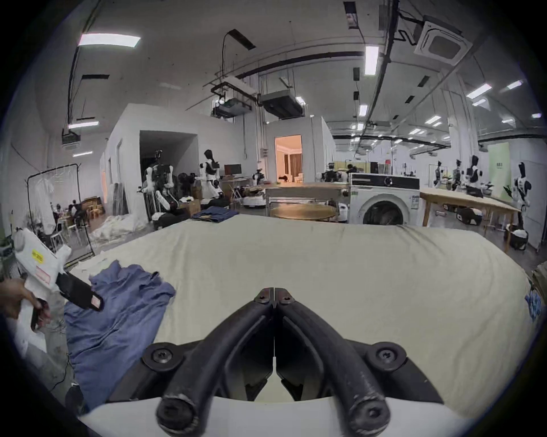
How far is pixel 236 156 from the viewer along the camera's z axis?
5.91 m

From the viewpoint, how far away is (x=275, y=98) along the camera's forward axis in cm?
419.6

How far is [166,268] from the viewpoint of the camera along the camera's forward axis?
0.44 m

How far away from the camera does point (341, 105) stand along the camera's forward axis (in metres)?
6.34

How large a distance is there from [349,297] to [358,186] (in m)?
1.02

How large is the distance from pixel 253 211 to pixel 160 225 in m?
2.06

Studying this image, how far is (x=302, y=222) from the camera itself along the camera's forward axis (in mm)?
907

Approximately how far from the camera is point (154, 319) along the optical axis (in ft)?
0.80

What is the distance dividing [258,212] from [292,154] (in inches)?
164.50

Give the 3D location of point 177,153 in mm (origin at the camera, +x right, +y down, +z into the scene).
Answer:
(-3373, -2307, 4768)

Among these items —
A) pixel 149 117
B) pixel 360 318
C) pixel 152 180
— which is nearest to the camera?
pixel 360 318

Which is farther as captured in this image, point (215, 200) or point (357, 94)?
point (357, 94)

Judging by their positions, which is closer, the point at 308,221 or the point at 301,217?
the point at 308,221

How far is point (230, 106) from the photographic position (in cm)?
462.1

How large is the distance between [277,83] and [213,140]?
4.10m

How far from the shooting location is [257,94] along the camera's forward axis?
484.6 centimetres

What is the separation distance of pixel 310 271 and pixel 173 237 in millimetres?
663

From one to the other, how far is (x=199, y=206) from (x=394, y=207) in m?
3.25

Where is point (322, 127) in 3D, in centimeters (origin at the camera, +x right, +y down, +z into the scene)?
(186.4, -347.7, 538.3)

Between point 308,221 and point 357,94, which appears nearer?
point 308,221

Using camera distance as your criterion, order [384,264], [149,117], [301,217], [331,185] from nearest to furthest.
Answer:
1. [384,264]
2. [331,185]
3. [301,217]
4. [149,117]

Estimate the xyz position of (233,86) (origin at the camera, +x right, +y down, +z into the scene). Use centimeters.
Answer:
(-114.5, -375.6, 351.3)

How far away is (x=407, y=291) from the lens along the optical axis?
0.930 ft
